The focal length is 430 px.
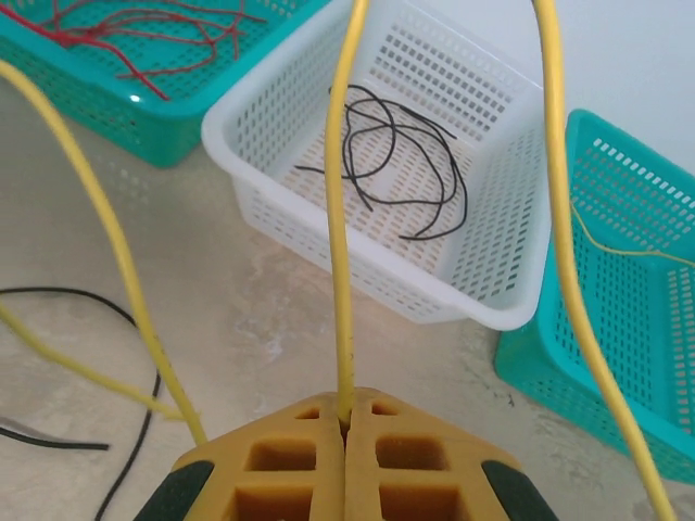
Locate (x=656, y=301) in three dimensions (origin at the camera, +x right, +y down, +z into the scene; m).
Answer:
(0.382, 0.053, 0.520)

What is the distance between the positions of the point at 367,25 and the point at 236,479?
1.698 ft

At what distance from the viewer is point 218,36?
0.481 m

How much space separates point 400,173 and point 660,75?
1.184 feet

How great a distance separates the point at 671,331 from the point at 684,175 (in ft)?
0.593

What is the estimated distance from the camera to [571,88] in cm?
57.9

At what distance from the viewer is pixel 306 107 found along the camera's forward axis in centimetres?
42.7

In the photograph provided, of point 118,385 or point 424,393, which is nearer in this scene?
point 118,385

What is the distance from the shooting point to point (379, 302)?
1.262ft

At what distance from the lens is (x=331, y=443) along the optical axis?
7.0 centimetres

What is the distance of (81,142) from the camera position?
36.0 cm

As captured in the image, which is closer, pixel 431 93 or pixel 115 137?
pixel 115 137

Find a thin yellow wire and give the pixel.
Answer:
[339,217]

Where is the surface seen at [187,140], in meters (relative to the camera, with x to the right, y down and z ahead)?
(-0.129, -0.096, 0.349)

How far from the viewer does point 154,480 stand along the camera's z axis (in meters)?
0.261

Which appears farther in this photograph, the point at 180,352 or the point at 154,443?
the point at 180,352

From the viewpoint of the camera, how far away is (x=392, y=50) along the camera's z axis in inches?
19.97

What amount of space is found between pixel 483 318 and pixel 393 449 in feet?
0.730
